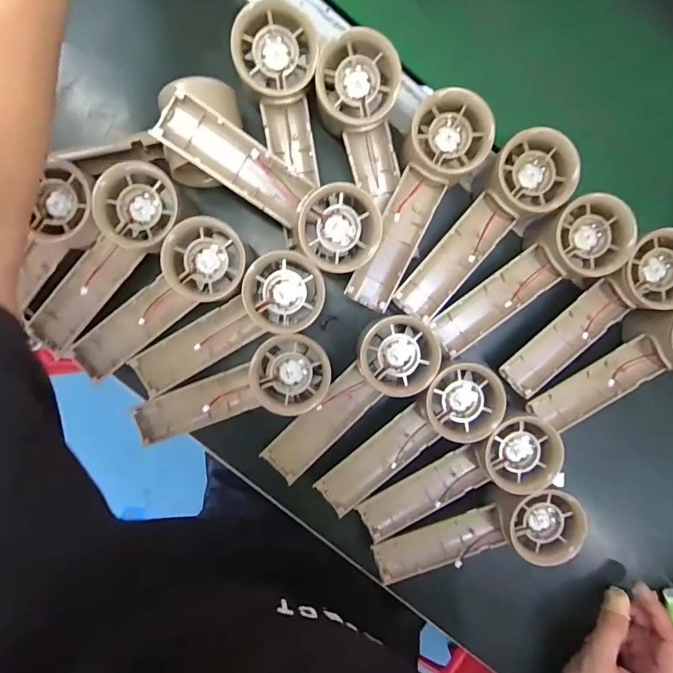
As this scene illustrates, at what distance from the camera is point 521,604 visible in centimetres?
37.9

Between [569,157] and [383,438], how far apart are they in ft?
0.806

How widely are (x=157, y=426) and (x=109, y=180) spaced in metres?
0.180

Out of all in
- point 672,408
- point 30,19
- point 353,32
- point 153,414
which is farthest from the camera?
point 672,408

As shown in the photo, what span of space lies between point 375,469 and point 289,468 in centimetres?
6.9

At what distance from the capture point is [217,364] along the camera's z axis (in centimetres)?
31.7

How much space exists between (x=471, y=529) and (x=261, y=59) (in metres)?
0.387

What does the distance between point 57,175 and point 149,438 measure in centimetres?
19.9

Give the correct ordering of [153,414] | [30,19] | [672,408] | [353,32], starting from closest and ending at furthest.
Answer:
[30,19]
[353,32]
[153,414]
[672,408]

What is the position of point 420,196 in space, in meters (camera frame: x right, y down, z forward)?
(0.063, -0.106, 0.312)

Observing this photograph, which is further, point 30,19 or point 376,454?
point 376,454

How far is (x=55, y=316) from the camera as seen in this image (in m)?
0.312

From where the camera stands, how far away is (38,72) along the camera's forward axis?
22.4 centimetres

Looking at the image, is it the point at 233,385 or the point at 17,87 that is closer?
the point at 17,87

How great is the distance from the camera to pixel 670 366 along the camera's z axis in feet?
1.015

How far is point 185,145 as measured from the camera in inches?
10.56

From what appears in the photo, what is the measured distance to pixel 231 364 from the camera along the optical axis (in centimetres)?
31.8

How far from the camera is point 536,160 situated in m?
0.293

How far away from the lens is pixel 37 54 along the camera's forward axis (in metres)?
0.221

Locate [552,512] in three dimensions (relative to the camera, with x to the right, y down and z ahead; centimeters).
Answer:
(16.5, 13.4, 31.5)

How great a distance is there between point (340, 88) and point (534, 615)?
46.6cm

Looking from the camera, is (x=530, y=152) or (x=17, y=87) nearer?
(x=17, y=87)

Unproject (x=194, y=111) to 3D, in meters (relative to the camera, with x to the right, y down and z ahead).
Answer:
(-0.091, -0.144, 0.263)
